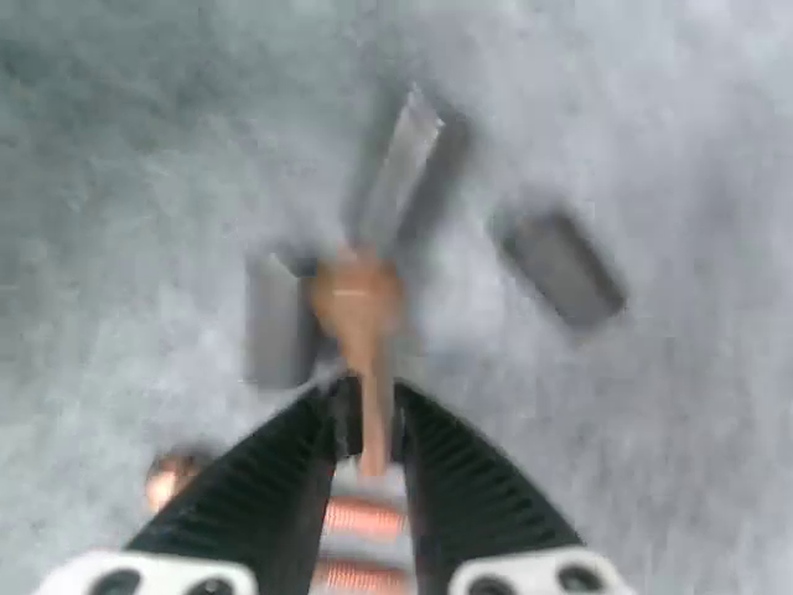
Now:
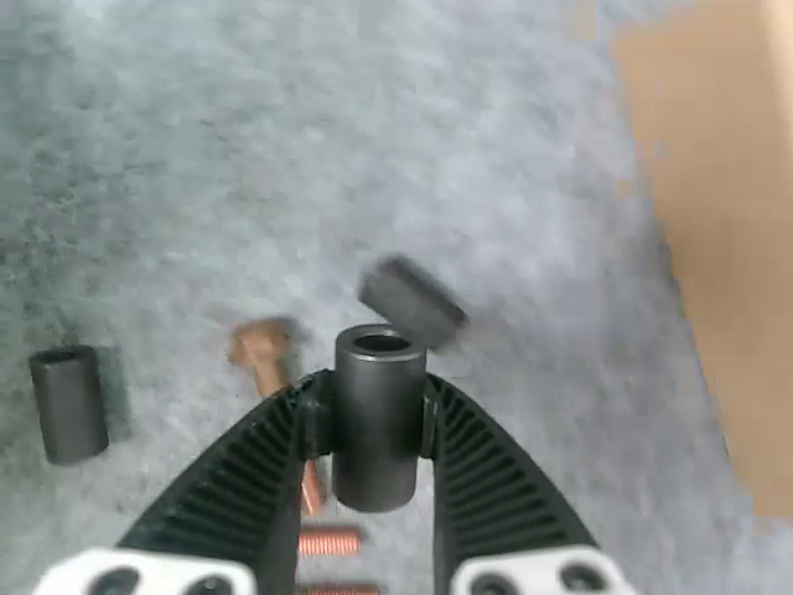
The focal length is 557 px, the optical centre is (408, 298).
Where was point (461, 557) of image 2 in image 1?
on the gripper
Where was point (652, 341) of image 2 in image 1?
out of view
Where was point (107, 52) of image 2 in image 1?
out of view
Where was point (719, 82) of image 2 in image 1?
out of view
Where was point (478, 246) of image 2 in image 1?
[672, 217]
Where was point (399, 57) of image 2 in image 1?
out of view
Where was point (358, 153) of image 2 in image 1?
[556, 40]
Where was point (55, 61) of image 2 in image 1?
out of view
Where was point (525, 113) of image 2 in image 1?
out of view
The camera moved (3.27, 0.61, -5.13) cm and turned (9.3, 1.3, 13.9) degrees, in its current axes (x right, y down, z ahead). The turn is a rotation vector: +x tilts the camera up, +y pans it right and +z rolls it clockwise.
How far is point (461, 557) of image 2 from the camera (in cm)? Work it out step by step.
In image 1: it moves with the camera, so can't triangulate
Depth ~ 8.1 cm
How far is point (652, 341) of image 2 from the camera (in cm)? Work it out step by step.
In image 1: out of view, so can't triangulate
Depth ~ 20.8 cm
